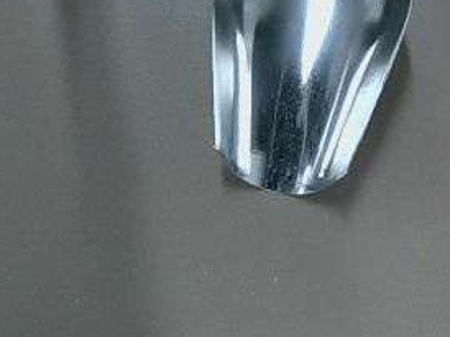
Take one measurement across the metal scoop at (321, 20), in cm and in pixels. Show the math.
Real size ≈ 9.4 cm
Edge pixels: (213, 14), (405, 25)
Size in pixels = √((405 − 213)² + (25 − 14)²) = 192 px
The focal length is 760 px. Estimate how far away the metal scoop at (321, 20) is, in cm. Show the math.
Distance = focal length × real size / size in pixels = 760 × 9.4 / 192 = 37.2 cm
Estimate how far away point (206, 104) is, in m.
0.398
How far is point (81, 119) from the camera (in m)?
0.393
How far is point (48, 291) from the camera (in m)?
0.387
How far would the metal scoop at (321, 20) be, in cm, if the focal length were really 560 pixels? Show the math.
Distance = focal length × real size / size in pixels = 560 × 9.4 / 192 = 27.4 cm
